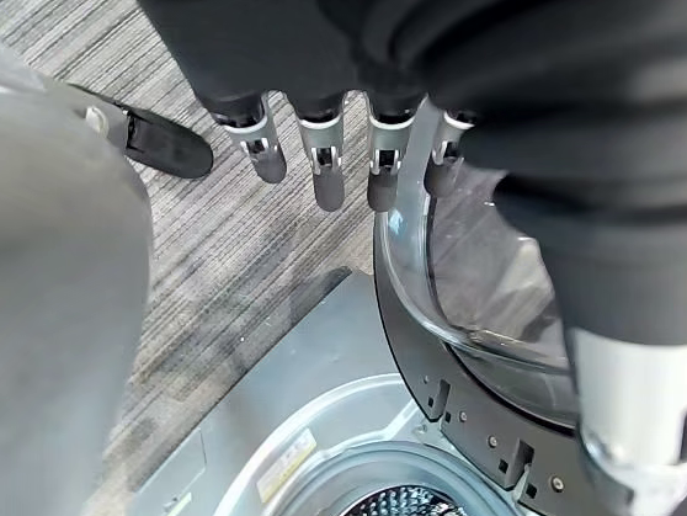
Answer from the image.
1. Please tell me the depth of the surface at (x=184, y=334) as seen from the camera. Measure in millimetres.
around 601 millimetres
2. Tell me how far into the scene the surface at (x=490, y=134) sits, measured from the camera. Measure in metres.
around 0.07 metres
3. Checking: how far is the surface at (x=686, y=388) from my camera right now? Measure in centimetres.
around 6 centimetres
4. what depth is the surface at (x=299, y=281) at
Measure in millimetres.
around 649 millimetres
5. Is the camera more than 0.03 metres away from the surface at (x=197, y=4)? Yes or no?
yes
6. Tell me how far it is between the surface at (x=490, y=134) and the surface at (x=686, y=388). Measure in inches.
around 2 inches
